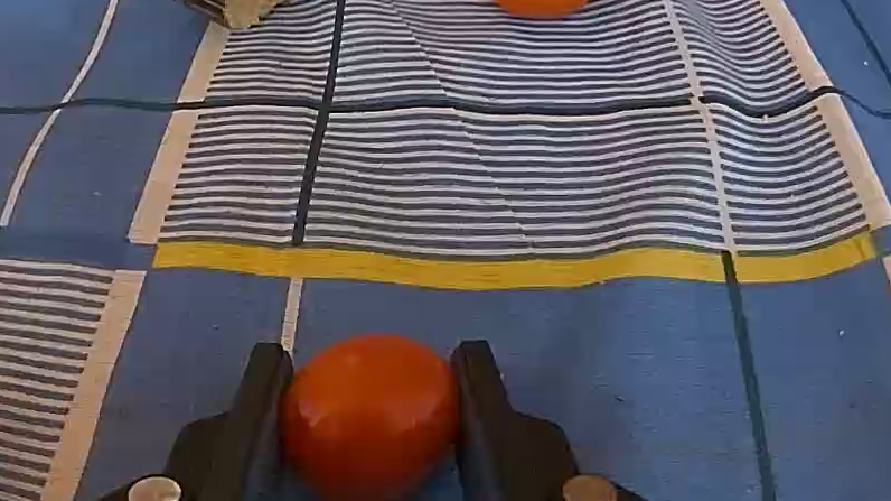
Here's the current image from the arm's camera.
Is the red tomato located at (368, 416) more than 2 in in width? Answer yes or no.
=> No.
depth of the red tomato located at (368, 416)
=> The red tomato located at (368, 416) sits about 3.9 in away.
